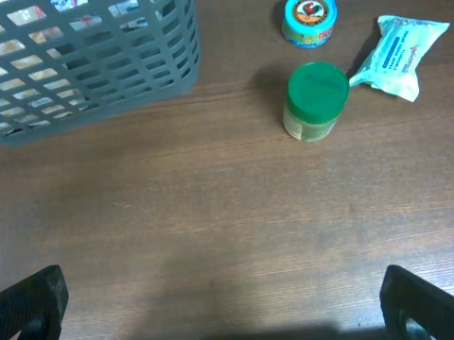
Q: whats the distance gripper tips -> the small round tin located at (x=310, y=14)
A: 43.1 cm.
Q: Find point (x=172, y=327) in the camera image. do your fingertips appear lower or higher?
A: Higher.
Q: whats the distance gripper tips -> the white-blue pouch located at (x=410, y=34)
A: 44.0 cm.
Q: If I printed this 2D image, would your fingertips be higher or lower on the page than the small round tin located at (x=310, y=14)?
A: Lower.
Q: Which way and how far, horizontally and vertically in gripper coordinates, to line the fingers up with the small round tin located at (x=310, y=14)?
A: Right by 11.6 cm and up by 9.1 cm.
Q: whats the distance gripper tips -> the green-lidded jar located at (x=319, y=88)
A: 29.0 cm.
